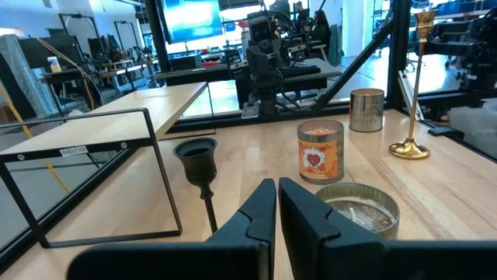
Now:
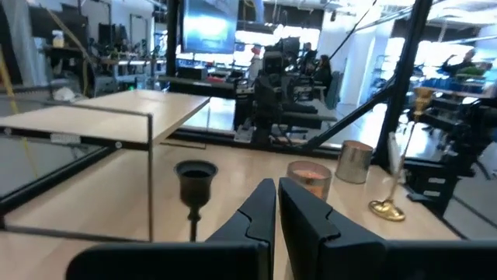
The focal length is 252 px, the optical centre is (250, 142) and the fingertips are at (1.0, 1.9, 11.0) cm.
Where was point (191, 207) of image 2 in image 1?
[200, 185]
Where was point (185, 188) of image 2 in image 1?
[189, 168]
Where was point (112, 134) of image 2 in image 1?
[116, 136]
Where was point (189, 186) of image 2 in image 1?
[192, 164]
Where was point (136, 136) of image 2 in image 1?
[138, 133]
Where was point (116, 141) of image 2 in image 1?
[121, 142]
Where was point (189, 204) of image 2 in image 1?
[197, 183]
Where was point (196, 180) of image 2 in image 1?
[196, 156]
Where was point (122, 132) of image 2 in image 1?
[124, 132]
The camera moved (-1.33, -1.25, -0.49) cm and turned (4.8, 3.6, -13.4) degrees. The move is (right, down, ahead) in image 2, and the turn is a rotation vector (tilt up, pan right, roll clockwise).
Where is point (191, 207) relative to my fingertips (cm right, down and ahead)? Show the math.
Match in image 1: (200, 185)
Lens distortion: small
Corrected for the turn = (200, 185) rotated by (-4.8, -3.6, 13.4) degrees = (171, 193)
Disparity in x = 171 − 191 = -20 px
Pixels from centre = 171 − 250 = -79 px
Depth = (focal length × move right − pixels from centre × move ahead) ÷ disparity = (252 × (-1.33) − (-79) × (-0.49)) ÷ (-20) = (-335.16 − 38.71) ÷ (-20) = -373.87 ÷ (-20) = 18.7 cm
Right of the camera = (x − centre x) × depth ÷ focal length = (191 − 250) × 18.7 ÷ 252 = -4.4 cm
Down from the camera = (y − centre y) × depth ÷ focal length = (207 − 142) × 18.7 ÷ 252 = 4.8 cm
Offset = (right, down, depth) − fingertips = (-4.4, 4.8, 18.7) − (1.0, 1.9, 11.0) = (-5.4, 2.9, 7.7) cm
Between the fingers? no
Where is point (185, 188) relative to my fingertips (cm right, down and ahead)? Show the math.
Match in image 1: (189, 168)
Lens distortion: small
Corrected for the turn = (189, 168) rotated by (-4.8, -3.6, 13.4) degrees = (164, 173)
Disparity in x = 164 − 185 = -21 px
Pixels from centre = 164 − 250 = -86 px
Depth = (focal length × move right − pixels from centre × move ahead) ÷ disparity = (252 × (-1.33) − (-86) × (-0.49)) ÷ (-21) = (-335.16 − 42.14) ÷ (-21) = -377.3 ÷ (-21) = 18.0 cm
Right of the camera = (x − centre x) × depth ÷ focal length = (185 − 250) × 18.0 ÷ 252 = -4.6 cm
Down from the camera = (y − centre y) × depth ÷ focal length = (188 − 142) × 18.0 ÷ 252 = 3.3 cm
Offset = (right, down, depth) − fingertips = (-4.6, 3.3, 18.0) − (1.0, 1.9, 11.0) = (-5.6, 1.4, 7.0) cm
Between the fingers? no
